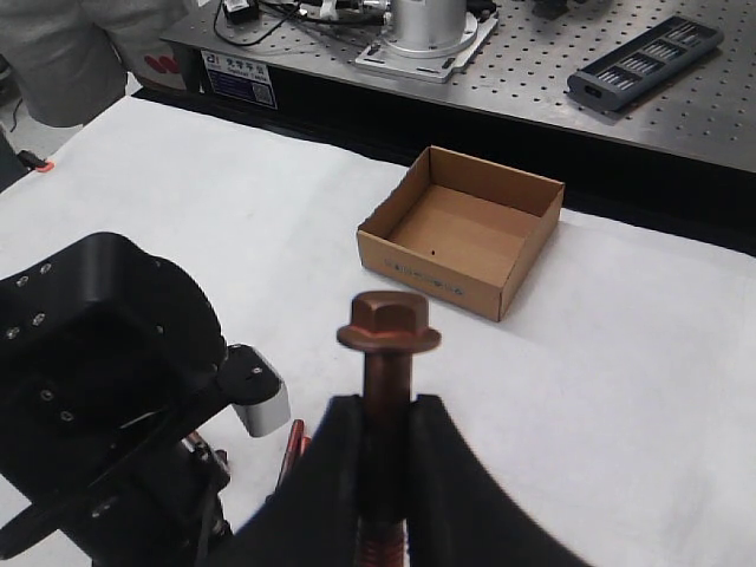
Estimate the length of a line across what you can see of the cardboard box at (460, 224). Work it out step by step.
Real size: about 15.4 cm
Edge pixels: (389, 196), (536, 255)
Size in the image = sqrt((536 - 389)^2 + (255 - 196)^2) = 158 px
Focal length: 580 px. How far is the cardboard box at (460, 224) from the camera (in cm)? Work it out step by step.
Distance = focal length * real size / size in the image = 580 * 15.4 / 158 = 56.5 cm
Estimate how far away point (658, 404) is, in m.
0.459
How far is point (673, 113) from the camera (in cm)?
60.7
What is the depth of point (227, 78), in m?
0.829
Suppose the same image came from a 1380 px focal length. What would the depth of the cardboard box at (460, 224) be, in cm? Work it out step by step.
Distance = focal length * real size / size in the image = 1380 * 15.4 / 158 = 134.5 cm
